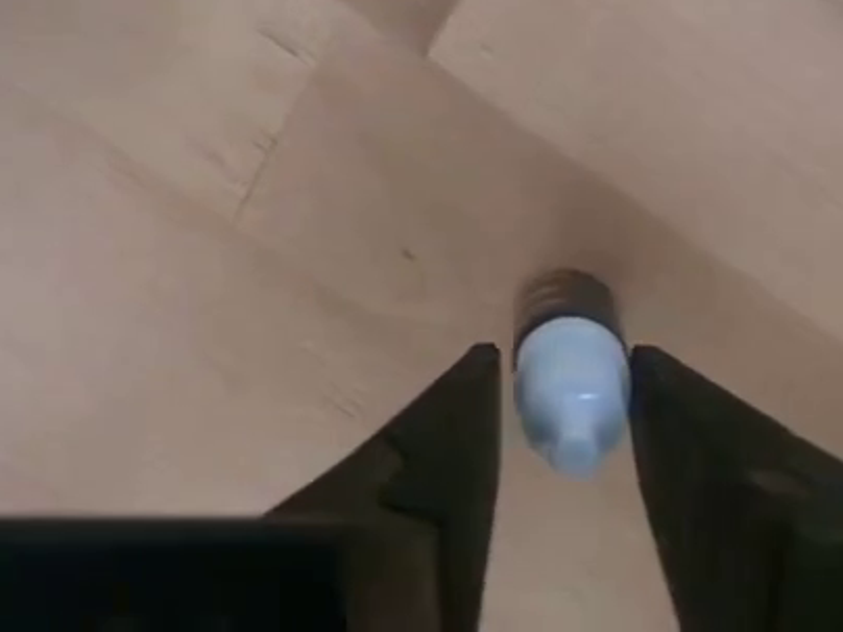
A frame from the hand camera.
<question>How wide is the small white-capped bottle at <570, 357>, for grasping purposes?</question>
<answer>1.7 cm</answer>
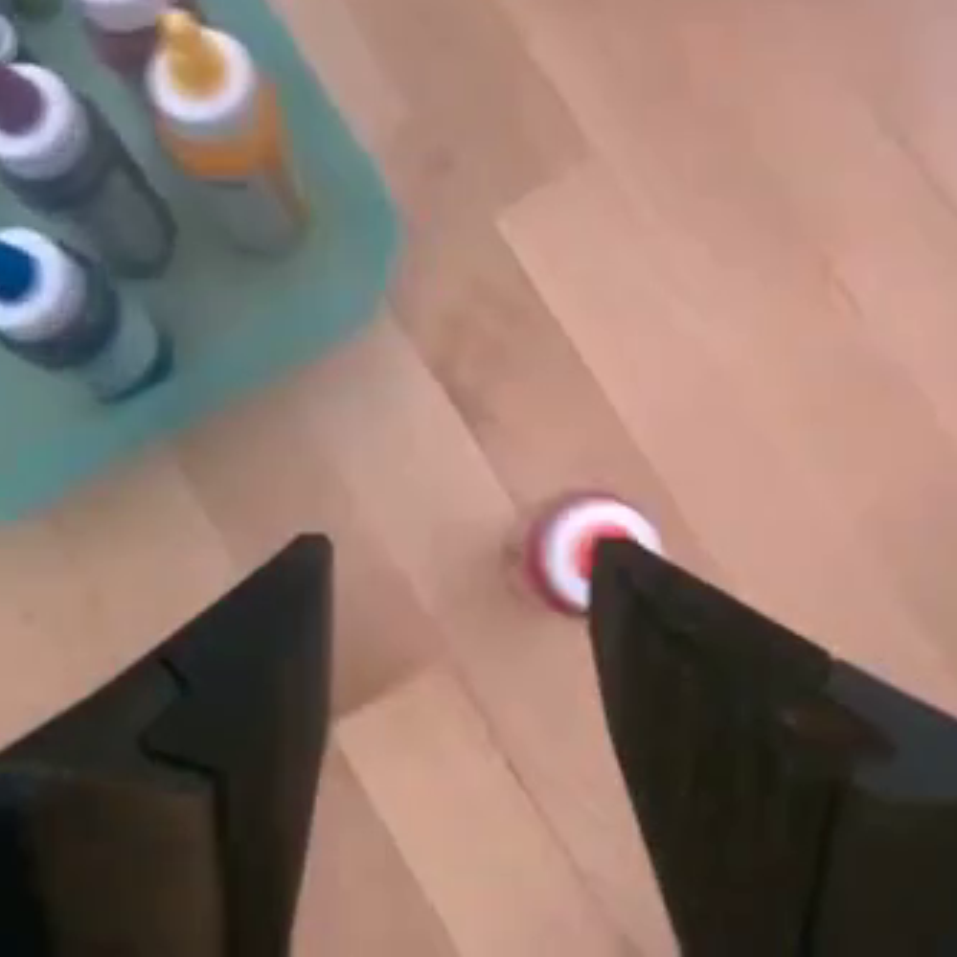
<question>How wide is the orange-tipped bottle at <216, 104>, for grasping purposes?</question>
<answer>3.2 cm</answer>
